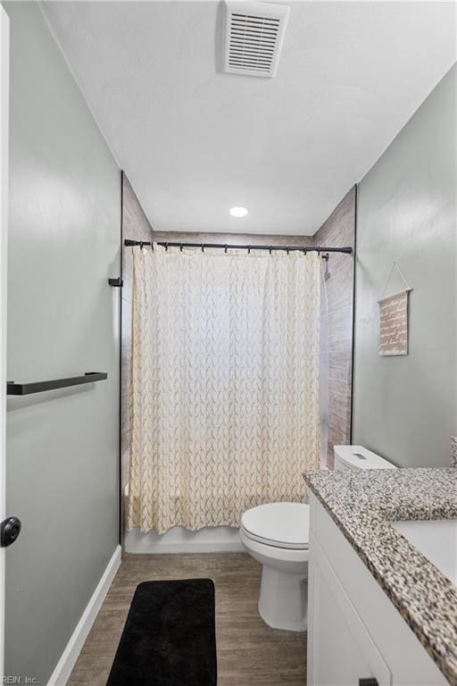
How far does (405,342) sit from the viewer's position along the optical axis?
5.39ft

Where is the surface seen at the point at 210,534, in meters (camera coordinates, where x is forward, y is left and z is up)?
(2.37, 0.12, -1.25)

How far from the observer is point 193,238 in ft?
10.6

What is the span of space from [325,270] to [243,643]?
228 centimetres

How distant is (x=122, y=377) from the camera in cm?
225

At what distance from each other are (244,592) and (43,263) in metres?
1.91

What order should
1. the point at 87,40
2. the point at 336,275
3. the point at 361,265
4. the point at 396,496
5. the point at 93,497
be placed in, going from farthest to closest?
the point at 336,275 > the point at 361,265 > the point at 93,497 > the point at 87,40 > the point at 396,496

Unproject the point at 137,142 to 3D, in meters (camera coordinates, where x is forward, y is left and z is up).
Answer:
(1.87, 0.47, 1.03)

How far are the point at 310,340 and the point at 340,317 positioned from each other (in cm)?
36

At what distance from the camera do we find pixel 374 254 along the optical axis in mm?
2029

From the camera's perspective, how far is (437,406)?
141 centimetres

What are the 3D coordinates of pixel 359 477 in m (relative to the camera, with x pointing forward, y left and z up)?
(1.17, -0.42, -0.43)

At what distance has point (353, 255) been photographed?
7.64ft

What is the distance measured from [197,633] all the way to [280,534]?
575 millimetres

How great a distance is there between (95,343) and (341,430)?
5.58ft

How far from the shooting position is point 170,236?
3.26 metres

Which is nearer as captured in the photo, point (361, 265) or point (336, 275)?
point (361, 265)

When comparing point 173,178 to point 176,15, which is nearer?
point 176,15

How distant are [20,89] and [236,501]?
2290 mm

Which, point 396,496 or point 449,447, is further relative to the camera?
point 449,447

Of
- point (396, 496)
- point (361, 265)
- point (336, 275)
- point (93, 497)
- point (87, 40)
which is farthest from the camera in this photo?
point (336, 275)

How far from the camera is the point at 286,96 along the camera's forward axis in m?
1.53

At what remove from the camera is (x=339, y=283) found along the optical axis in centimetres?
261
